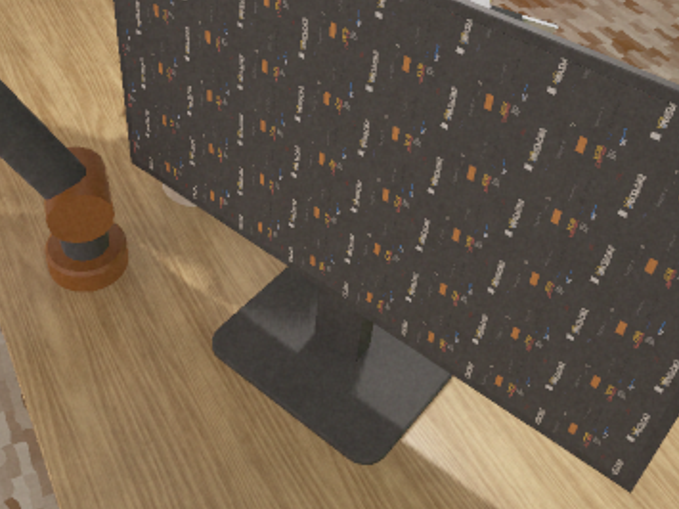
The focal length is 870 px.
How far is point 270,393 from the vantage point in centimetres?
91.0

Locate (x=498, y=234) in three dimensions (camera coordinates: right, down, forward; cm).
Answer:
(11.9, -1.7, 69.0)

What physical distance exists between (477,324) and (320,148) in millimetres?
198

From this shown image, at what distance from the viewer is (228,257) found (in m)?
1.038

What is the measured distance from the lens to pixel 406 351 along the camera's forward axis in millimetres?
961

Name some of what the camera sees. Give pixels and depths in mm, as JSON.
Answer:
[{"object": "monitor", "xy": [438, 186], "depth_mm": 698}]

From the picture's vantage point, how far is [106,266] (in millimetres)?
967

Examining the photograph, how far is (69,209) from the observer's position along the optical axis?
34.92 inches

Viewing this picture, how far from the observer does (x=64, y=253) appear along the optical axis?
3.190 ft

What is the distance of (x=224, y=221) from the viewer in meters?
0.930

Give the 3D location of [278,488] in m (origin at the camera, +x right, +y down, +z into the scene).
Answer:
(-0.060, 0.220, 0.853)

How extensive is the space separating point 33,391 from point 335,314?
0.324 m

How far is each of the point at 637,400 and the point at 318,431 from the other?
1.016ft

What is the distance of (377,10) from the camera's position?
2.060 feet
